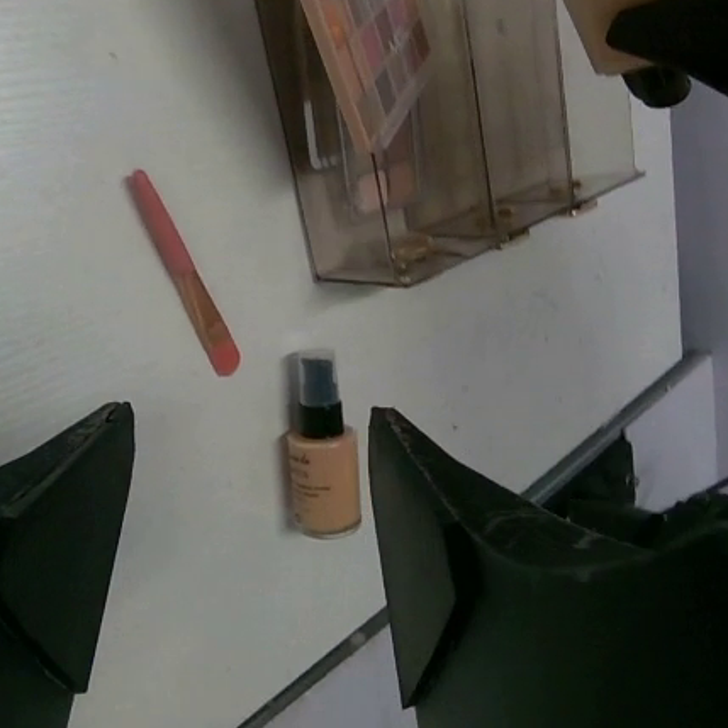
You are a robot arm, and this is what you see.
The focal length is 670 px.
For a two-finger grasp, how wide is the beige bottle at (324, 465), in centimeters? -> Just about 3.6 cm.
Actual length of the beige bottle at (324, 465), please. (in centimeters) -> Roughly 9.6 cm at its longest.
Could you estimate how far the beige bottle at (324, 465) is from the camera, in centimeters? -> It's 33.6 cm away.
